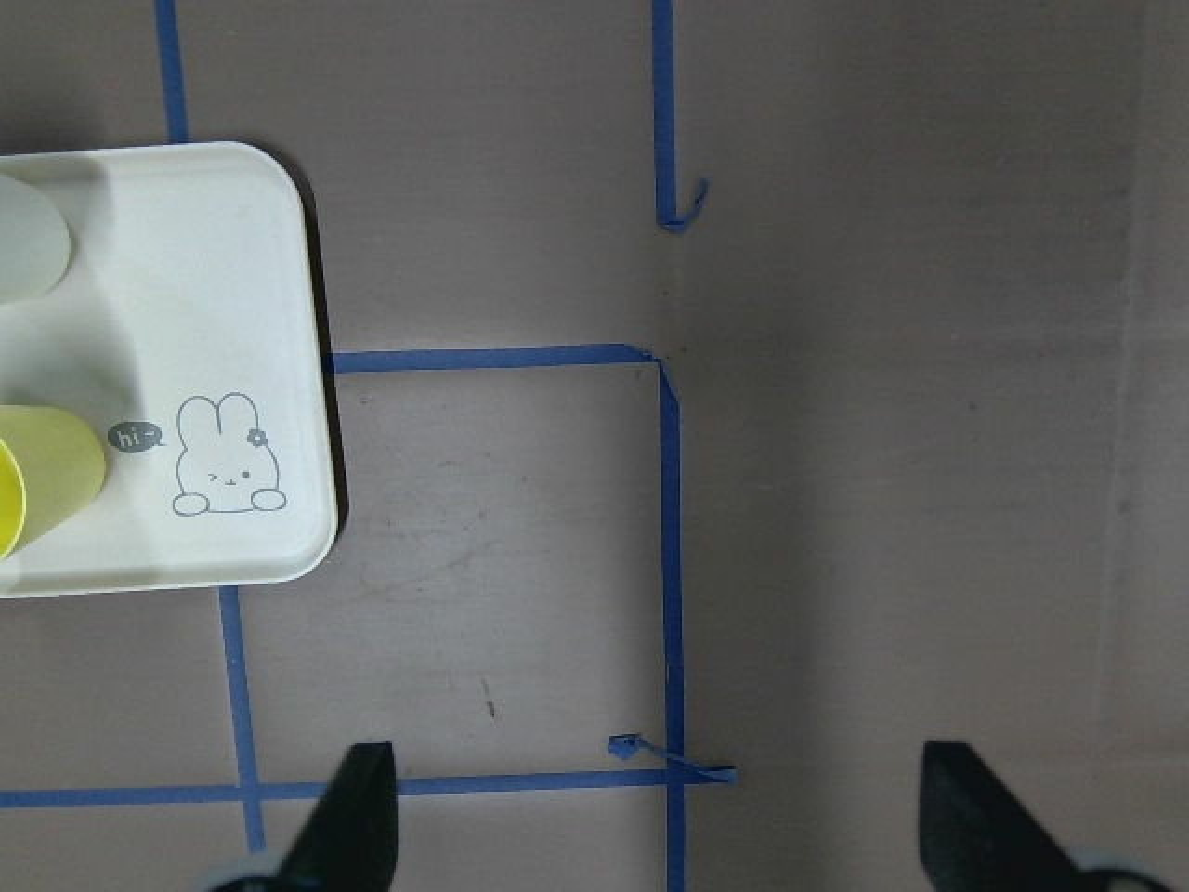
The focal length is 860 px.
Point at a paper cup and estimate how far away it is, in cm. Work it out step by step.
Location: (34, 236)
Edge pixels: (35, 188), (35, 296)
Size in the image = 296 - 188 = 108 px
True size ≈ 5.1 cm
Distance from the camera = focal length · true size / size in the image = 860 · 5.1 / 108 = 40.6 cm
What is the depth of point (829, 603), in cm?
47.2
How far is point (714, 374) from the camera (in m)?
0.45
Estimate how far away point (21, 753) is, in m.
0.48
